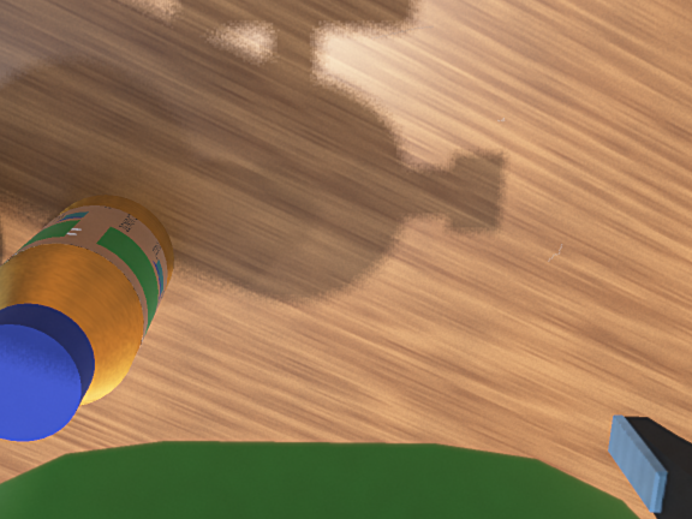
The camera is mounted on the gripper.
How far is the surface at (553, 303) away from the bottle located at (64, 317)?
6.8 inches
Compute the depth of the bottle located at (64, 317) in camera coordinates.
7.3 inches
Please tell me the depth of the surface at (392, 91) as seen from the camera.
10.1 inches
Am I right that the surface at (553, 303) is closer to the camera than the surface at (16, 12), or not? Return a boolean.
False
